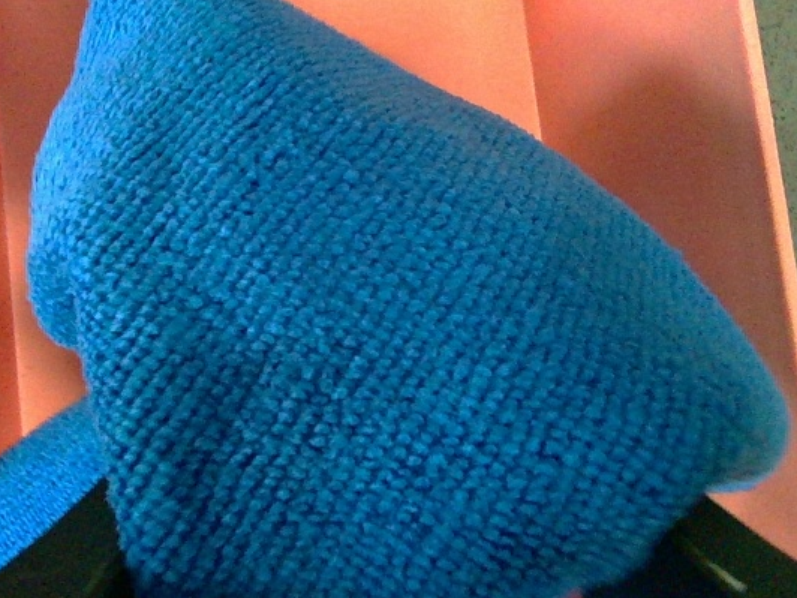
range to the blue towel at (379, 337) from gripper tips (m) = 0.037
